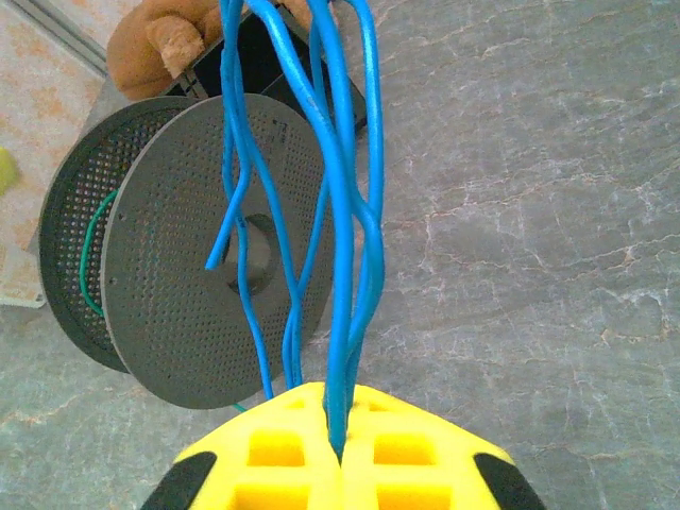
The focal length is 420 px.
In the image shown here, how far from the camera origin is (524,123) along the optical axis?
0.332 meters

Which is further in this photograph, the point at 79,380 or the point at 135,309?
the point at 79,380

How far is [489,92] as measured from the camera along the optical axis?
357mm

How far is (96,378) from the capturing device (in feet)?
1.459

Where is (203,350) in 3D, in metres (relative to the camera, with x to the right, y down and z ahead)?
(-0.084, 0.059, 0.246)

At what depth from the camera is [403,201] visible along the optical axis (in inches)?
14.02

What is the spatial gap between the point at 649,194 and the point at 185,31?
1.475 ft

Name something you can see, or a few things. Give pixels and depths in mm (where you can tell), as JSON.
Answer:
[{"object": "spool", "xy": [202, 287], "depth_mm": 238}, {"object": "plush toy", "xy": [159, 43], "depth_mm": 448}, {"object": "blue cable", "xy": [345, 213]}]

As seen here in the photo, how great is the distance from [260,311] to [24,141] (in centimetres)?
63.5

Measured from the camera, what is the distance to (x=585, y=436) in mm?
244

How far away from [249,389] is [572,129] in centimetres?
30.4

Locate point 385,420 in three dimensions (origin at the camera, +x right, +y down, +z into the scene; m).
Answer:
(0.007, 0.030, 0.074)

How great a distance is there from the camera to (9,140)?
2.127ft

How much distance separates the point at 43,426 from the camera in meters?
0.455

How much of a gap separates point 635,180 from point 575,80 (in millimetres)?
99

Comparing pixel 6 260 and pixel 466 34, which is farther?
pixel 6 260

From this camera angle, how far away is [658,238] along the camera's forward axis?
0.865 ft

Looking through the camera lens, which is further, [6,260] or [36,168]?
[36,168]
